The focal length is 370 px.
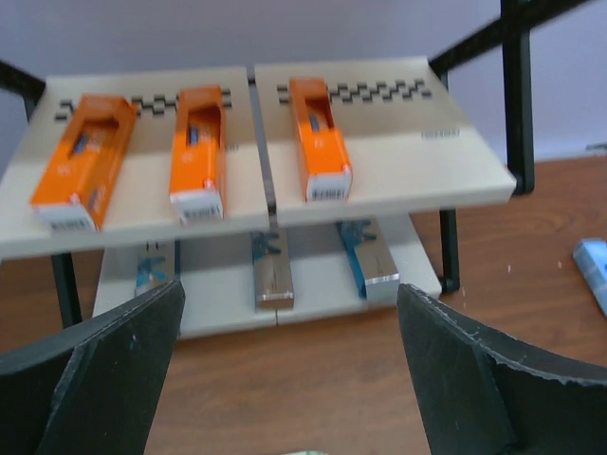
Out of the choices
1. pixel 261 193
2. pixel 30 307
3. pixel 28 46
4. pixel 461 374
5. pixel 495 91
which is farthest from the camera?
pixel 495 91

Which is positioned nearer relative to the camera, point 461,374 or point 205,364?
point 461,374

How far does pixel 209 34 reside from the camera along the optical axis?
47.7 cm

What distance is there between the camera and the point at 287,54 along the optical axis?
0.515 metres

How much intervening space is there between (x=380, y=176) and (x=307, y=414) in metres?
0.286

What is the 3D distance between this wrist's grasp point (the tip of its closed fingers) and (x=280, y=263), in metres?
0.327

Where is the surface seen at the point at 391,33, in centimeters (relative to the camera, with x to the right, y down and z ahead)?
(11.5, -27.8, 51.8)

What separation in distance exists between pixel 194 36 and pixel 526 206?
600 mm

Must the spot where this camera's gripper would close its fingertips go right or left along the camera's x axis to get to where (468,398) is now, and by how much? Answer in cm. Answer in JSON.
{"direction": "right", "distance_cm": 4.4}

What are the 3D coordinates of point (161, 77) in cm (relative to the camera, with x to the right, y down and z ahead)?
(-17.5, -18.1, 43.3)

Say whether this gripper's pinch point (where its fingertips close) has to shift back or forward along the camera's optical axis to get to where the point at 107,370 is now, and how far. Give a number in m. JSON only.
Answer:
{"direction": "back", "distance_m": 0.056}

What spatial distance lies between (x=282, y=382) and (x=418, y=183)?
0.286m

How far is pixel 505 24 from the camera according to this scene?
34.5cm

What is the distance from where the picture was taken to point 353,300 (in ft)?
1.611

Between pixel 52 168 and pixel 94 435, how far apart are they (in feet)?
0.886

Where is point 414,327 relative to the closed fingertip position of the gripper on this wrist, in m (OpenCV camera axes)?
(0.044, 0.008, -0.024)

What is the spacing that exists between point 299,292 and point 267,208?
0.199 metres

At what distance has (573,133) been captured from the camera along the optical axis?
0.739 meters

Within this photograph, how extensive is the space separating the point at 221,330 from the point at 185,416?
0.104 meters

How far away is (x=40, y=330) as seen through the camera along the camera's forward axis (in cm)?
47.3

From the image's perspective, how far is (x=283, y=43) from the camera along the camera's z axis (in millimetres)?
502

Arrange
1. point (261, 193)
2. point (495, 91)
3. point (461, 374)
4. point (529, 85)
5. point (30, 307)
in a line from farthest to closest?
point (495, 91)
point (30, 307)
point (529, 85)
point (261, 193)
point (461, 374)

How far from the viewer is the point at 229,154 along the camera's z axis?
1.164ft

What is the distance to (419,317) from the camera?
0.392ft

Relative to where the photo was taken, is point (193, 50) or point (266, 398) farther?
point (193, 50)

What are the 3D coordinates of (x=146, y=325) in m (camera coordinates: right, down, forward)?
(-0.051, 0.030, 0.115)

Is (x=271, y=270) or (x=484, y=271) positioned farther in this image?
(x=484, y=271)
